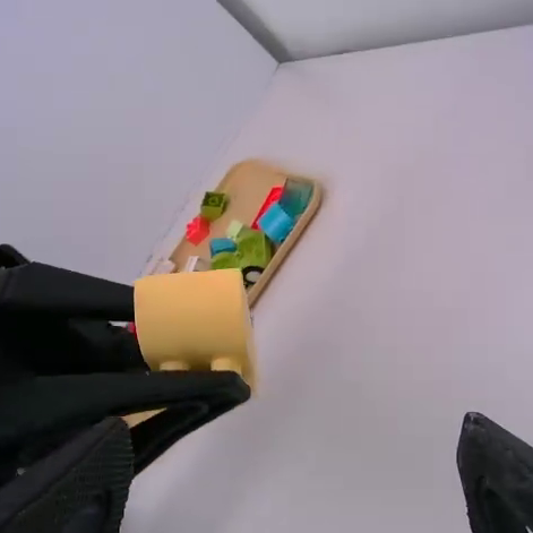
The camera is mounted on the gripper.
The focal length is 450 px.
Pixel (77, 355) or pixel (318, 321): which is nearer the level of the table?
pixel (318, 321)
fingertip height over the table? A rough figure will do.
19 cm
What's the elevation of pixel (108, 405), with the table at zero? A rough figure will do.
21 cm
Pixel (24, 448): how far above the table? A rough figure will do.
22 cm
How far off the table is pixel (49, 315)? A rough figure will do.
23 cm
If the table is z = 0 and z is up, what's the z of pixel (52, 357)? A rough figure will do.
22 cm
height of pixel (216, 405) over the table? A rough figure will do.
18 cm
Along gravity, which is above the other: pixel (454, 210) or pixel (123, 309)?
pixel (123, 309)
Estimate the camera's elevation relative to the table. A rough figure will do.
26 cm
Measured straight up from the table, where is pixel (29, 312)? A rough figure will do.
24 cm
